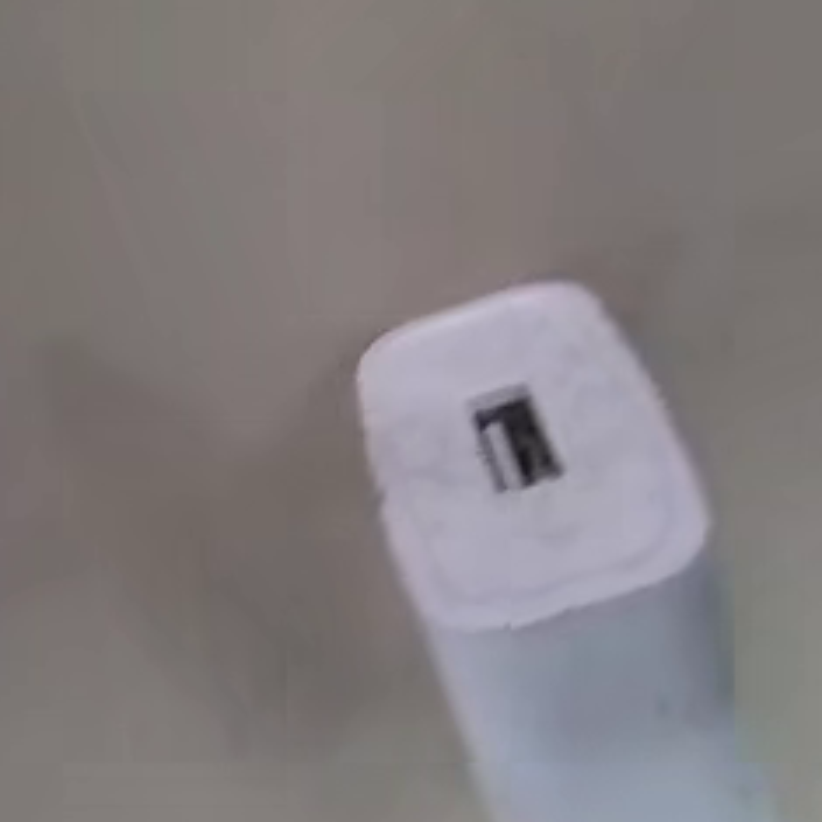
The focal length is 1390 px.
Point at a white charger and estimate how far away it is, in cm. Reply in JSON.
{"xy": [550, 613], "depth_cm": 9.2}
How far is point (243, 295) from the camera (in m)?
0.12
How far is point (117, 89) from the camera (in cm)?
10.7
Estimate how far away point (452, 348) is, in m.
0.12
